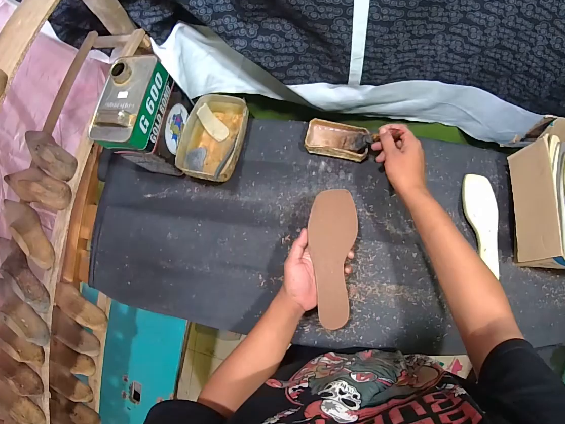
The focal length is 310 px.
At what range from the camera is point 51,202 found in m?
0.487

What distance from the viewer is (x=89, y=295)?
3.004ft

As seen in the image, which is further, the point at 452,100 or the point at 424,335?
the point at 452,100

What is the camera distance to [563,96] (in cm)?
53.0

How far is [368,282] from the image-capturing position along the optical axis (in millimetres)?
594

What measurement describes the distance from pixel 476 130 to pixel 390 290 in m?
0.656

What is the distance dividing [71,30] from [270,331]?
91.2 centimetres

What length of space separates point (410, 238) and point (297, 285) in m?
0.265

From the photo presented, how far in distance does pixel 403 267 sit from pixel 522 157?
0.339m

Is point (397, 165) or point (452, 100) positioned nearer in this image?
point (397, 165)

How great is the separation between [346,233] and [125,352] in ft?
2.815

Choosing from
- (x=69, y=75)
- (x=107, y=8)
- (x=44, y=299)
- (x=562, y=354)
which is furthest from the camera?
(x=562, y=354)

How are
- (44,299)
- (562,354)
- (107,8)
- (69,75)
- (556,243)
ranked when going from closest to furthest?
(556,243)
(44,299)
(107,8)
(69,75)
(562,354)

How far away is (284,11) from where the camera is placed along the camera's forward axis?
1.704 feet

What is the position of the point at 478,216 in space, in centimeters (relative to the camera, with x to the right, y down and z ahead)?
(41.9, 1.0, 57.7)

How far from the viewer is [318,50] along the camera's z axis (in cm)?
63.1

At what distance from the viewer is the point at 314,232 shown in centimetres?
52.6

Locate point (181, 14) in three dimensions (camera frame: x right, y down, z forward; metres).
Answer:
(-0.259, -0.490, 0.640)

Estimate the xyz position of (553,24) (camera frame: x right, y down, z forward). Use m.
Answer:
(0.548, -0.391, 0.366)

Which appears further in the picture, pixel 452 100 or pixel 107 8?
pixel 452 100

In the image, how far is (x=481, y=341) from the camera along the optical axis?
33.0 centimetres

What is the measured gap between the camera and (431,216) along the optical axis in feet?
1.432

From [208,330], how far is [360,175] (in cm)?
115.2
